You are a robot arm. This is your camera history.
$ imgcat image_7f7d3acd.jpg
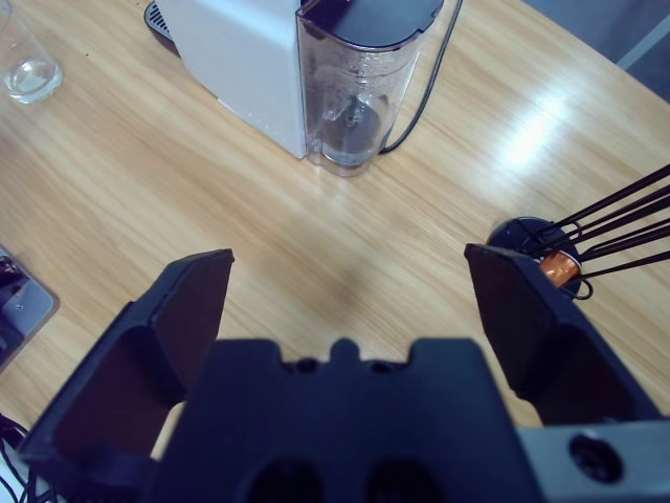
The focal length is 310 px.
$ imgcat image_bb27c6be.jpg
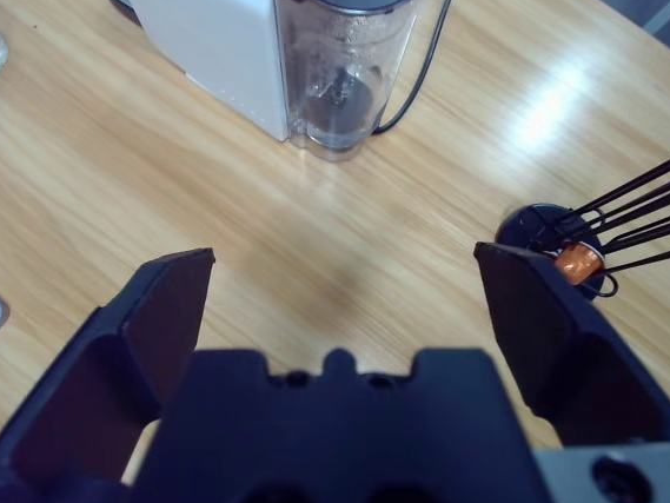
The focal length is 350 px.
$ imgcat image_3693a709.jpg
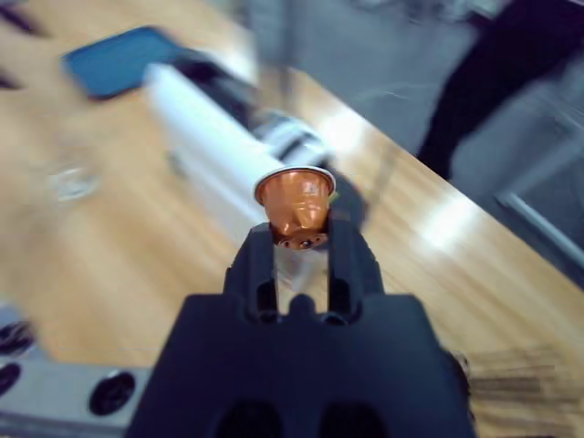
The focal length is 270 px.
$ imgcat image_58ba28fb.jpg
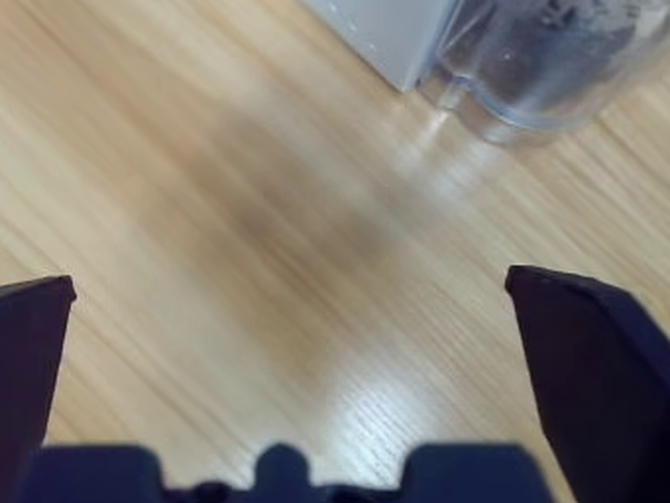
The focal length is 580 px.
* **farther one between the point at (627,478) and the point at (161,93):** the point at (161,93)
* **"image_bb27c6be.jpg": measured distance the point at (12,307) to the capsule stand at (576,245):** 47 cm
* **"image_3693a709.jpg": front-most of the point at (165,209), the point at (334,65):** the point at (165,209)
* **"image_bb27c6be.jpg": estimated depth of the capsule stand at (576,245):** 27 cm
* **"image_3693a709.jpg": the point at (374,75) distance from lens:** 200 cm
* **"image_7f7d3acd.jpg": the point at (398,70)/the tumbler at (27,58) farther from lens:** the tumbler at (27,58)
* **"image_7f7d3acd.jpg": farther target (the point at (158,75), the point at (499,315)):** the point at (158,75)
